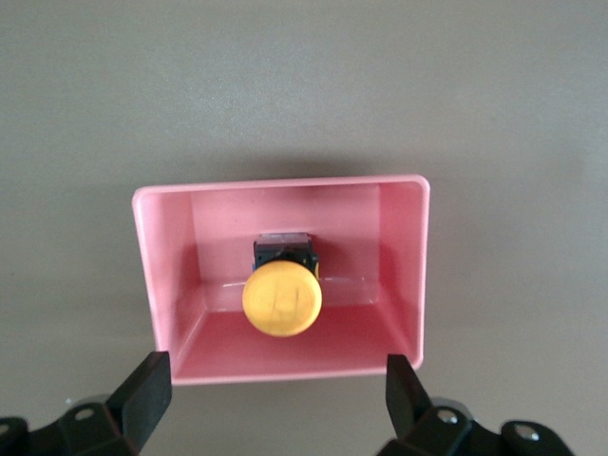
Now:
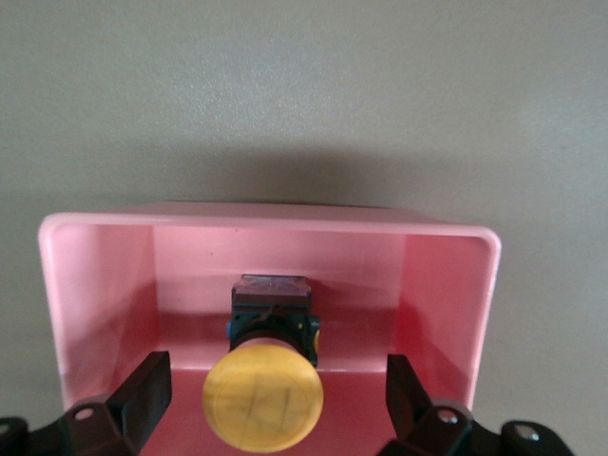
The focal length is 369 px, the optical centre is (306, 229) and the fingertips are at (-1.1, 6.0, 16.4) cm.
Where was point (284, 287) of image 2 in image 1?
[291, 238]
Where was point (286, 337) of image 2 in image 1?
[294, 261]
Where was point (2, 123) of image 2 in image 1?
[79, 137]
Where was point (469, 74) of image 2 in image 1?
[415, 71]
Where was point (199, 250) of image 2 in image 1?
[227, 218]
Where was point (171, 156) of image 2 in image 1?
[201, 150]
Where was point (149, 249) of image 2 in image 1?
[191, 220]
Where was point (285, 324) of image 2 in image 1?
[294, 257]
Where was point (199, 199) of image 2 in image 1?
[225, 179]
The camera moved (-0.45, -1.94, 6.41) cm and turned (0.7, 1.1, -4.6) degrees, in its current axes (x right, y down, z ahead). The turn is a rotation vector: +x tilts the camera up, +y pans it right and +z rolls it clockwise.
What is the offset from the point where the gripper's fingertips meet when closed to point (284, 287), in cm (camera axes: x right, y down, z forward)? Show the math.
Match in image 1: (291, 238)
Lens distortion: small
Without the rotation = (291, 238) rotated by (-0.7, -1.1, 4.6) degrees = (283, 241)
Disparity in y = 241 − 287 = -46 px
Pixels from centre = 241 − 229 = 12 px
Depth = (focal length × move down − pixels from centre × move ahead) ÷ disparity = (369 × (-1.94) − 12 × 6.41) ÷ (-46) = (-715.86 − 76.92) ÷ (-46) = -792.78 ÷ (-46) = 17.2 cm
Right of the camera = (x − centre x) × depth ÷ focal length = (284 − 306) × 17.2 ÷ 369 = -1.0 cm
Down from the camera = (y − centre y) × depth ÷ focal length = (287 − 229) × 17.2 ÷ 369 = 2.7 cm
Offset = (right, down, depth) − fingertips = (-1.0, 2.7, 17.2) − (-1.1, 6.0, 16.4) = (0.1, -3.3, 0.8) cm
Between the fingers? no
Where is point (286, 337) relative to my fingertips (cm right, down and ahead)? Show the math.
Match in image 1: (294, 261)
Lens distortion: small
Without the rotation = (294, 261) rotated by (-0.7, -1.1, 4.6) degrees = (284, 264)
Disparity in y = 264 − 337 = -73 px
Pixels from centre = 264 − 229 = 35 px
Depth = (focal length × move down − pixels from centre × move ahead) ÷ disparity = (369 × (-1.94) − 35 × 6.41) ÷ (-73) = (-715.86 − 224.35) ÷ (-73) = -940.21 ÷ (-73) = 12.9 cm
Right of the camera = (x − centre x) × depth ÷ focal length = (286 − 306) × 12.9 ÷ 369 = -0.7 cm
Down from the camera = (y − centre y) × depth ÷ focal length = (337 − 229) × 12.9 ÷ 369 = 3.8 cm
Offset = (right, down, depth) − fingertips = (-0.7, 3.8, 12.9) − (-1.1, 6.0, 16.4) = (0.4, -2.2, -3.5) cm
Between the fingers? no
